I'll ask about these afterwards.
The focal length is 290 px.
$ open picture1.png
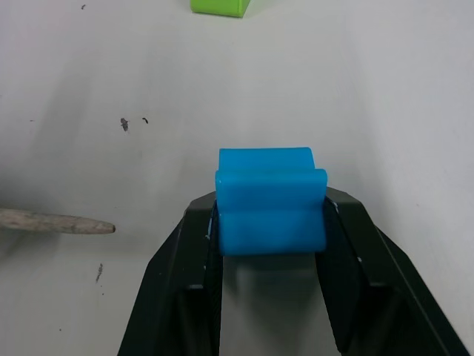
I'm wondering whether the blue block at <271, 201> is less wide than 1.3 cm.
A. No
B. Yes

A.

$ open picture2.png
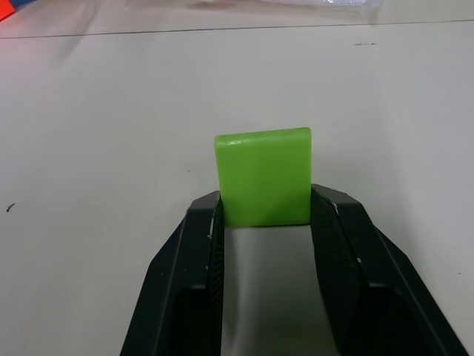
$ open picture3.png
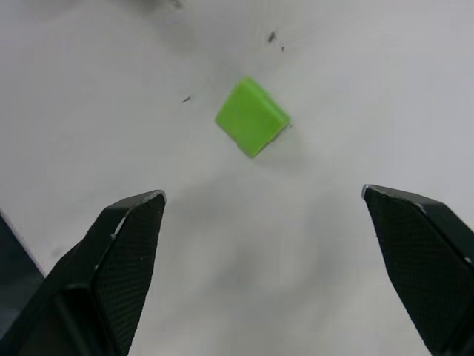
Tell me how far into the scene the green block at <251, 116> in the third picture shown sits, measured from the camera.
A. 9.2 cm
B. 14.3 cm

B.

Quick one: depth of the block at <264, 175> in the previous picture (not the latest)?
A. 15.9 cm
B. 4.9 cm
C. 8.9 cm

C.

